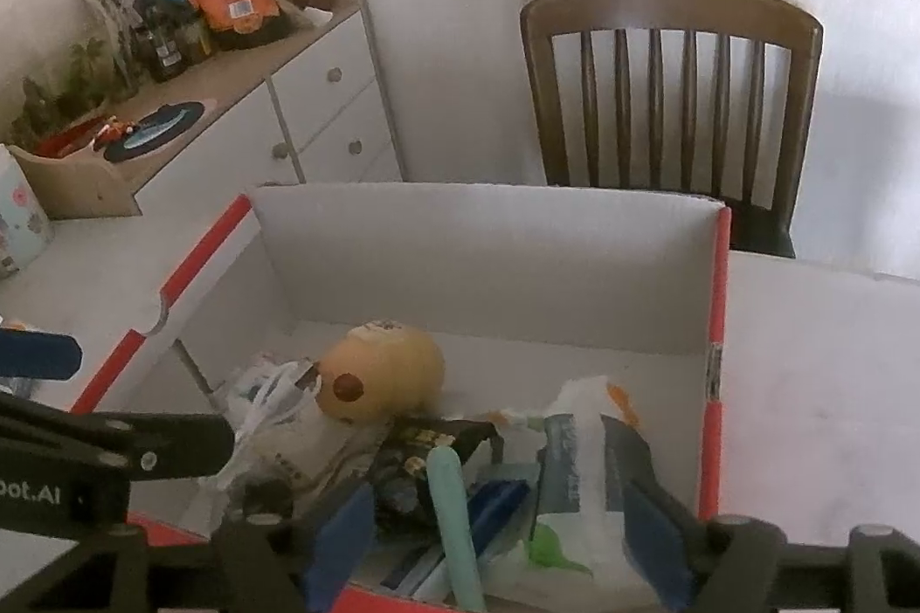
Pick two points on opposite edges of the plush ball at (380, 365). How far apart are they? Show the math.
Physical span ≈ 4.8 cm
Edges: (380, 321), (382, 420)
Span in pixels = √((382 − 380)² + (420 − 321)²) = 99 px
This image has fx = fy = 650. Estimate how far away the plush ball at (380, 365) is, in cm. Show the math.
Depth = focal length × physical span ÷ span in pixels = 650 × 4.8 ÷ 99 = 31.5 cm
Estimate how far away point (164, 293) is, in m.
0.309
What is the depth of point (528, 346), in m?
0.392
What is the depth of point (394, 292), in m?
0.392
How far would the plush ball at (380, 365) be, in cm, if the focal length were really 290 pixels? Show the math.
Depth = focal length × physical span ÷ span in pixels = 290 × 4.8 ÷ 99 = 14.1 cm
